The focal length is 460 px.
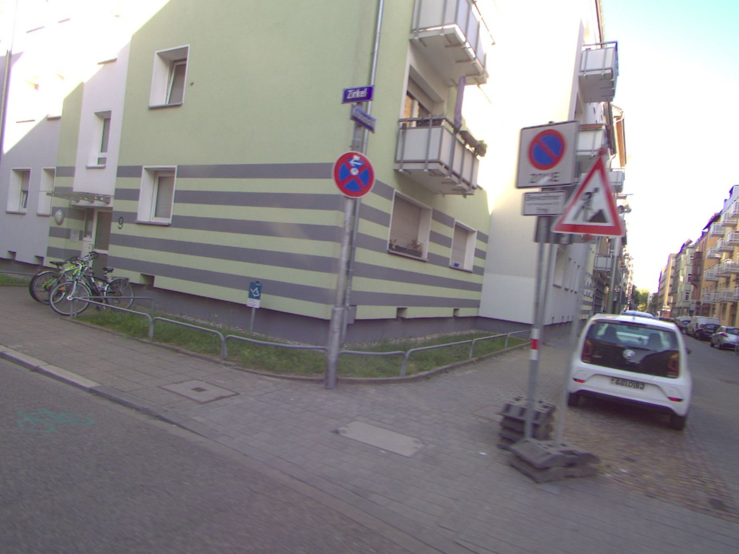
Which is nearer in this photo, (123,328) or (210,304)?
(123,328)

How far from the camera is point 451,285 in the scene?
44.9 feet

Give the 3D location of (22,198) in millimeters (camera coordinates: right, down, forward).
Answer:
(-11213, -2442, 15385)

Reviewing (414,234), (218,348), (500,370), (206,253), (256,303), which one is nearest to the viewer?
(218,348)

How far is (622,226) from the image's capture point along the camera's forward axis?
151 inches

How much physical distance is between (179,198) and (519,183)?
8.60 metres

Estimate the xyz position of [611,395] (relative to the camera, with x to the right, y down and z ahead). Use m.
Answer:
(3.48, 1.64, 6.36)

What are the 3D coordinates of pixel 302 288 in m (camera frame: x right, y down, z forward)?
(-1.27, 0.21, 8.77)

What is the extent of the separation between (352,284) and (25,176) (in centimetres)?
1294

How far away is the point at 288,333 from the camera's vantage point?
9.10m

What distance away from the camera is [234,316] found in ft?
32.4

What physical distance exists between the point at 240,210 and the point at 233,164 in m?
1.01

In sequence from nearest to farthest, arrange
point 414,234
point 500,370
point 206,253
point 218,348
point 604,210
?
point 604,210
point 218,348
point 500,370
point 206,253
point 414,234

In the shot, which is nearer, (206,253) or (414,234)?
(206,253)

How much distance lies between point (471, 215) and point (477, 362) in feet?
20.3

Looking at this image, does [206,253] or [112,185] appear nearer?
[206,253]

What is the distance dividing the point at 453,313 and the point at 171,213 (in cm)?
831

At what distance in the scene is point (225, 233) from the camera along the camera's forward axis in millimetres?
9939

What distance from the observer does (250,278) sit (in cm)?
950

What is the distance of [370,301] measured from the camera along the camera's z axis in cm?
969

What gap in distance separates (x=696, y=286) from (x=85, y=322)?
284 ft

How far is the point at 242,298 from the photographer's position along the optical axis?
31.4 feet

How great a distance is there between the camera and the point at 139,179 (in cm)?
1161
